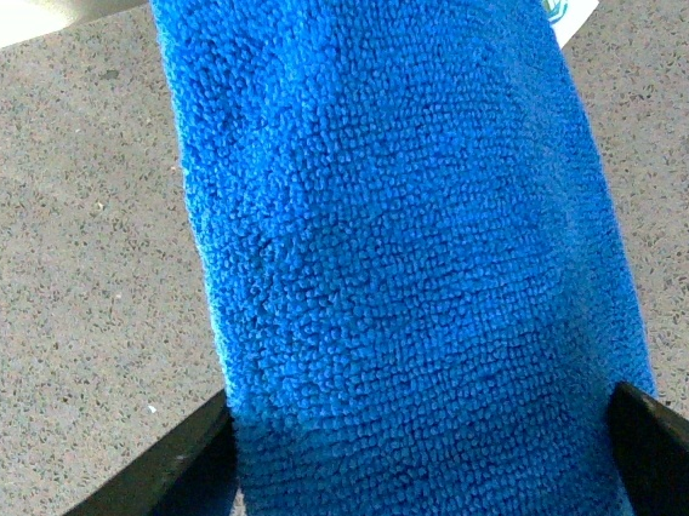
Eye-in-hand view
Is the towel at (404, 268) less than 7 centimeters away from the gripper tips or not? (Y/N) Y
